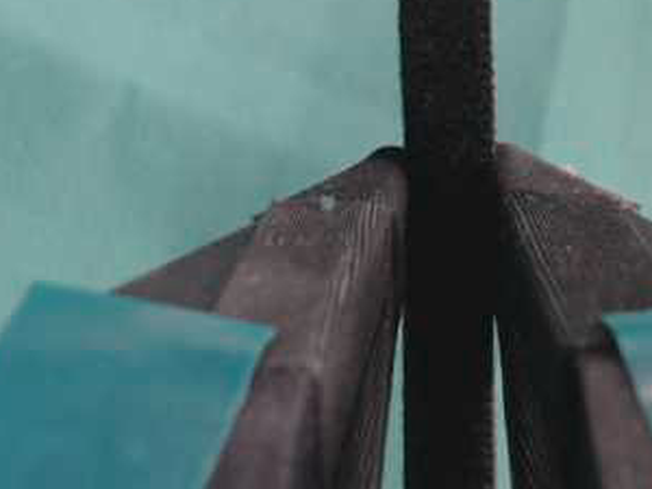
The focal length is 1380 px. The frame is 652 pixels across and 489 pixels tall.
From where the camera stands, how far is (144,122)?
304mm

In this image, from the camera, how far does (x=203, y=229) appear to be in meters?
0.302

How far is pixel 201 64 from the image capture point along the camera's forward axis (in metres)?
0.316

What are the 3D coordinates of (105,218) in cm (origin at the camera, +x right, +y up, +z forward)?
(-4.6, 0.6, 29.2)

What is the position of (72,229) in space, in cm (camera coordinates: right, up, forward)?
(-5.2, 0.3, 28.8)

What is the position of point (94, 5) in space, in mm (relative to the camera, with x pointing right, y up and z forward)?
(-52, 53, 310)

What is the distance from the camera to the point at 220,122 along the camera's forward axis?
31.3 cm

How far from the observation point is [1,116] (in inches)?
11.41

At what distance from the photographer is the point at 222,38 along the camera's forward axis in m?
0.321

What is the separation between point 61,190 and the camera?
29.0 cm

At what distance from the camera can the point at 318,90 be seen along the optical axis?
0.329 m

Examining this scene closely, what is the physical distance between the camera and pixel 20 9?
301 millimetres
